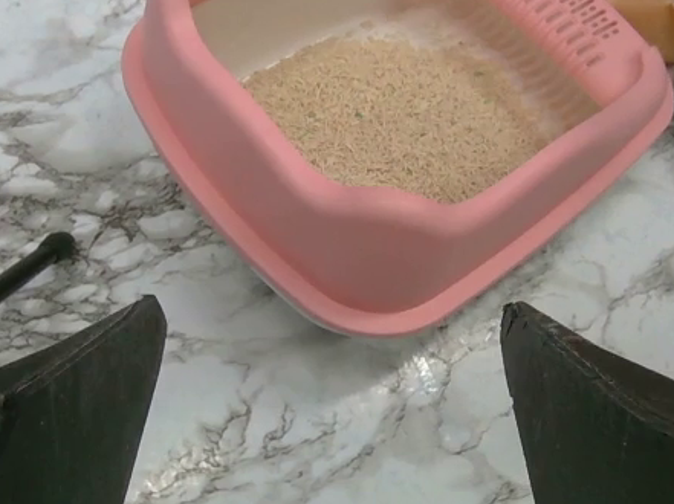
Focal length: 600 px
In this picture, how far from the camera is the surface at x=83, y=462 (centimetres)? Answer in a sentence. Seen from the camera, the surface at x=83, y=462 lies at a depth of 10.9 cm.
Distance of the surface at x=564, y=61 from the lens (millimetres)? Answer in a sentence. From where the picture was taken, the surface at x=564, y=61 is about 449 mm away.
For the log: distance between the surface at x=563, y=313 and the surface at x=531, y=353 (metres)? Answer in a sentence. The surface at x=531, y=353 lies at a distance from the surface at x=563, y=313 of about 0.344 m.
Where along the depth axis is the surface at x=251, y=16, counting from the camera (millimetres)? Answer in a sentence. The surface at x=251, y=16 appears at a camera distance of 452 mm.
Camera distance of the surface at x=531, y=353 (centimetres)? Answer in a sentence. Along the camera's viewing axis, the surface at x=531, y=353 is 12.7 cm out.
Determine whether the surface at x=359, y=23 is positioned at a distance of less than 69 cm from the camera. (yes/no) yes
